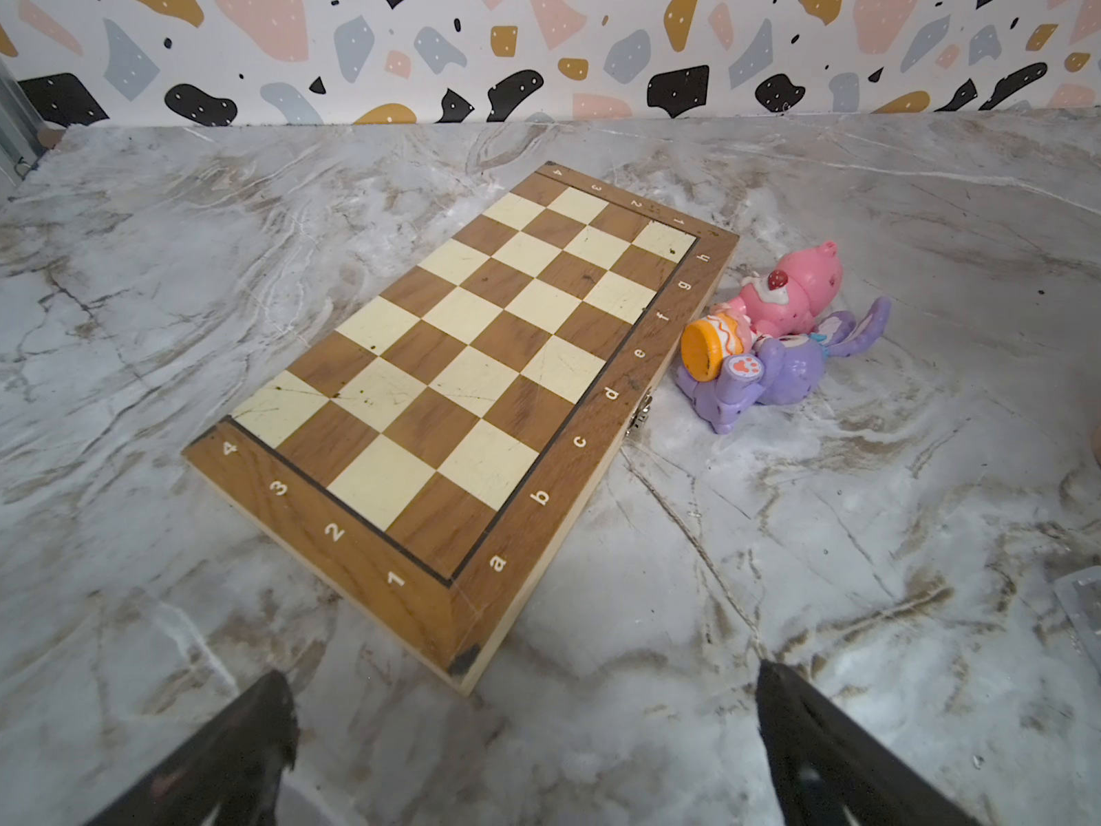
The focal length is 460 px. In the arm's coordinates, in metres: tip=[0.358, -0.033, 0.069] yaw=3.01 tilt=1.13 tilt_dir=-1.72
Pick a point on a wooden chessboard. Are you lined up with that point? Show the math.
Wooden chessboard: pixel (468, 373)
Spot straight below the gripper: (521, 734)
Gap right in the image ≈ -0.023 m
Gap up in the image ≈ 0.111 m
Image right, in the arm's axes = (cos(yaw), sin(yaw)) = (cos(3.01), sin(3.01)) = (-0.991, 0.131)
Image up, in the arm's axes = (-sin(yaw), cos(yaw)) = (-0.131, -0.991)
Move = gap right × image right + gap up × image up = -0.023 × (-0.991, 0.131) + 0.111 × (-0.131, -0.991) = (0.008, -0.113) m
New position = tip + move = (0.358, -0.033) + (0.008, -0.113) = (0.366, -0.146) m
Distance to move = √(0.008² + (-0.113)²) = 0.113 m
Lined up (within 0.02 m)? 0.113 ≥ 0.02, so no
